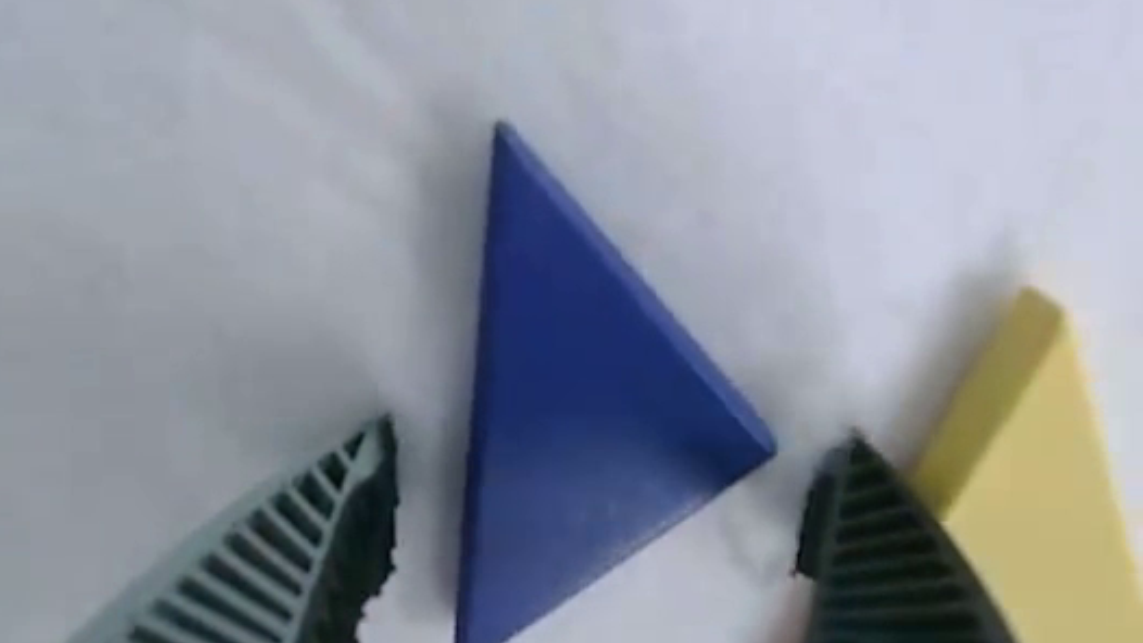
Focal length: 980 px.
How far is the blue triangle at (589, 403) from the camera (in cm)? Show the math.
Real span ≈ 3.4 cm
Edge pixels: (475, 395), (761, 417)
Span in the image = √((761 - 475)² + (417 - 395)²) = 287 px
Distance = focal length × real span / span in the image = 980 × 3.4 / 287 = 11.6 cm
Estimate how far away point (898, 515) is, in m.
0.104
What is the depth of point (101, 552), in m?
0.124
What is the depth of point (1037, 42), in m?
0.104
